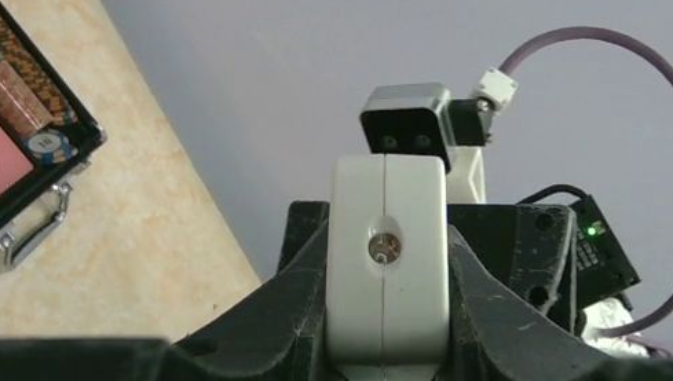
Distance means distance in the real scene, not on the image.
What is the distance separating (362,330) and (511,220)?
0.562ft

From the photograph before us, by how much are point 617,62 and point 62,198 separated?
2.248 feet

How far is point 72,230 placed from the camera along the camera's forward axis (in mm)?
615

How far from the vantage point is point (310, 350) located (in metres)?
0.079

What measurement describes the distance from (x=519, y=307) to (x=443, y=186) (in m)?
0.024

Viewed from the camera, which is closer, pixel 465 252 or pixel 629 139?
pixel 465 252

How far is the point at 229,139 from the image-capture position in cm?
92.3

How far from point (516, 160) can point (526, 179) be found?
0.102 ft

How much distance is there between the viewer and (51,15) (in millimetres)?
739

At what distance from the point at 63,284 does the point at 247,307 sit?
1.779 feet

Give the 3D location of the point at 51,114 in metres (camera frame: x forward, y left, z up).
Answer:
(0.594, 0.274, 0.074)

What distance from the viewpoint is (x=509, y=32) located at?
789 millimetres

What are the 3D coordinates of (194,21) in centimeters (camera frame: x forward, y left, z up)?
(89.5, 21.0, 25.3)

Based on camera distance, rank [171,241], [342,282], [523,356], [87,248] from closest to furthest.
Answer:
[523,356] → [342,282] → [87,248] → [171,241]

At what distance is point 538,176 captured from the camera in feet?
2.706

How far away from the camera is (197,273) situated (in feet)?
2.507

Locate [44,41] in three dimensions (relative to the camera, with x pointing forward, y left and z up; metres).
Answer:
(0.708, 0.336, 0.173)

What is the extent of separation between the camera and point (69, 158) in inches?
23.47

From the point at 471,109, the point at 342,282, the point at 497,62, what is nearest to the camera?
the point at 342,282

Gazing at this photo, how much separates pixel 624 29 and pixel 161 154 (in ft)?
2.100

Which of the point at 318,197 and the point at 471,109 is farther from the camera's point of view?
the point at 318,197

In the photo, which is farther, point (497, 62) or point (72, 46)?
point (497, 62)

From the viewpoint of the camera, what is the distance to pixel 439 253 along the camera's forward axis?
97 mm
